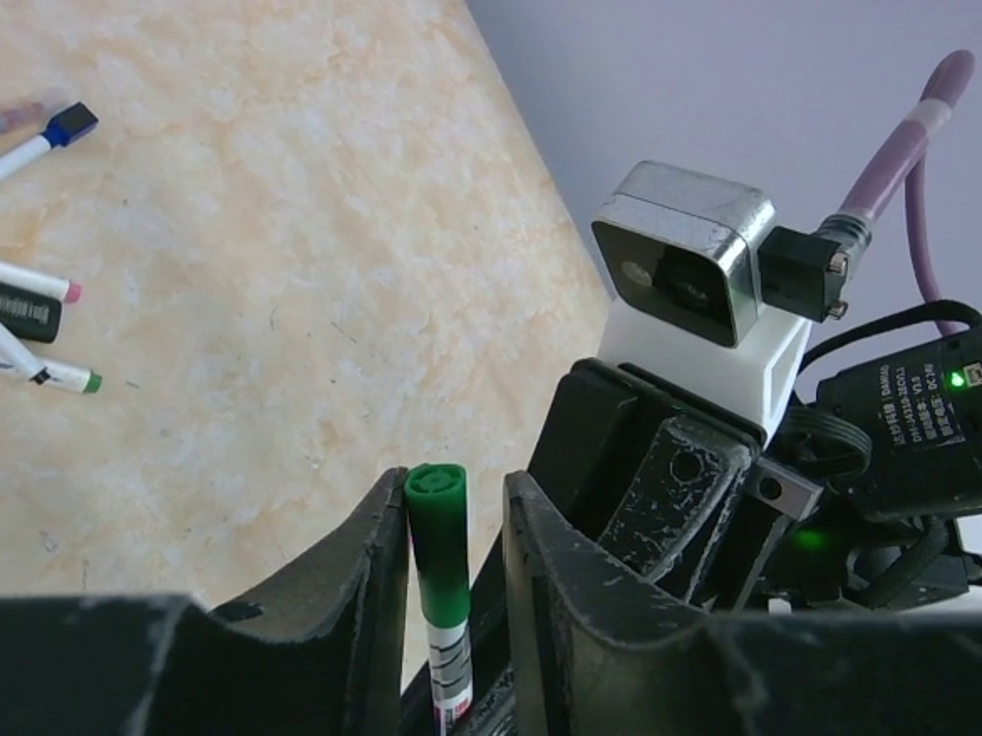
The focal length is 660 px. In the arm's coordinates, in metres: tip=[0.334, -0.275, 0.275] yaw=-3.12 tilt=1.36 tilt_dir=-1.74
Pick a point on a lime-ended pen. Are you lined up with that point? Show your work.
Lime-ended pen: pixel (434, 487)
Where the gripper would land, going straight down: (130, 596)
Offset right in the image ≈ -0.020 m (measured parallel to the ground, though from here the point appears right of the landing spot)
Offset up in the image ≈ -0.007 m (measured parallel to the ground, though from here the point appears above the landing spot)
Image right, in the arm's axes = (cos(yaw), sin(yaw)) = (cos(-3.12), sin(-3.12)) = (-1.000, -0.022)
Image up, in the arm's axes = (-sin(yaw), cos(yaw)) = (0.022, -1.000)
Move = offset right * image right + offset up * image up = -0.020 * (-1.000, -0.022) + (-0.007) * (0.022, -1.000) = (0.020, 0.007) m
Target = tip + move = (0.334, -0.275) + (0.020, 0.007) = (0.354, -0.268) m
Length of the move = sqrt(0.020^2 + 0.007^2) = 0.021 m
Lined up (within 0.02 m)? 0.021 >= 0.02, so no
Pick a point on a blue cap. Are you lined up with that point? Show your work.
Blue cap: pixel (76, 121)
Where the gripper would land, going straight down: (130, 596)
Offset right in the image ≈ -0.086 m
Offset up in the image ≈ 0.244 m
Image right, in the arm's axes = (cos(yaw), sin(yaw)) = (cos(-3.12), sin(-3.12)) = (-1.000, -0.022)
Image up, in the arm's axes = (-sin(yaw), cos(yaw)) = (0.022, -1.000)
Move = offset right * image right + offset up * image up = -0.086 * (-1.000, -0.022) + 0.244 * (0.022, -1.000) = (0.091, -0.242) m
Target = tip + move = (0.334, -0.275) + (0.091, -0.242) = (0.425, -0.517) m
Length of the move = sqrt(0.091^2 + (-0.242)^2) = 0.259 m
Lined up (within 0.02 m)? 0.259 >= 0.02, so no
